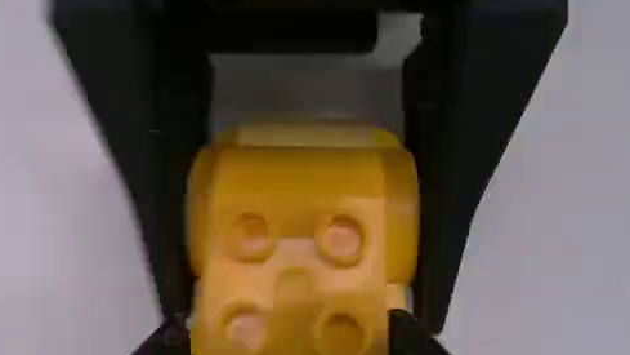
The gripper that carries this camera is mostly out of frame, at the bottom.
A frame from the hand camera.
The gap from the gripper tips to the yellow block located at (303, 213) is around 1 inch.
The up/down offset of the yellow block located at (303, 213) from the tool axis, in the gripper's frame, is 0.023 m up.
